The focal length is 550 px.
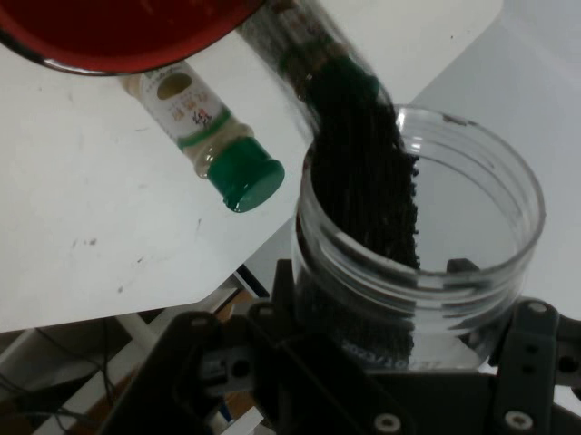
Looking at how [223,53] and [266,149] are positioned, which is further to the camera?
[266,149]

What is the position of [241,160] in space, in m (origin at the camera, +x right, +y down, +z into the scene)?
(-0.025, -0.029, 0.278)

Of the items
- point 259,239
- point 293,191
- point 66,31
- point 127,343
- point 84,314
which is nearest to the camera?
point 66,31

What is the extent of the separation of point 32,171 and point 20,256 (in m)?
0.088

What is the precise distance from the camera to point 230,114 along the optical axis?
0.292 metres

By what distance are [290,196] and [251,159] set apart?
444mm

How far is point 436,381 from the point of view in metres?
0.113

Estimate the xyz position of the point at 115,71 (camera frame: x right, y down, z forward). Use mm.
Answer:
(-65, -54, 206)

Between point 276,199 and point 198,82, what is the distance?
39.9 centimetres

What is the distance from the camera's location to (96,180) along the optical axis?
0.371 metres

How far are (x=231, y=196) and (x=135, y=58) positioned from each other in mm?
89

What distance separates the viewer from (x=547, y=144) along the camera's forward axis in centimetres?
94.9

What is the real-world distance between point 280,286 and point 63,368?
1553mm

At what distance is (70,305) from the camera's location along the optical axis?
500mm

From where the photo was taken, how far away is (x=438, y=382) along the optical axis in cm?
11.3

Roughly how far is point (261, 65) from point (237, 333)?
30.5cm

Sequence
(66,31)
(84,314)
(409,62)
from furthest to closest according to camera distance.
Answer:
1. (409,62)
2. (84,314)
3. (66,31)

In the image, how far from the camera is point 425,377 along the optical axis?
11.5cm

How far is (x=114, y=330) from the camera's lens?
1.358 m

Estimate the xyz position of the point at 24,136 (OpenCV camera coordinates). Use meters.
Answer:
(-0.141, -0.043, 0.292)

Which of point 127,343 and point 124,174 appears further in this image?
point 127,343

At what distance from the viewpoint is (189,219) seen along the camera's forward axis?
0.538m

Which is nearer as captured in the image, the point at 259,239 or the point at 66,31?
the point at 66,31
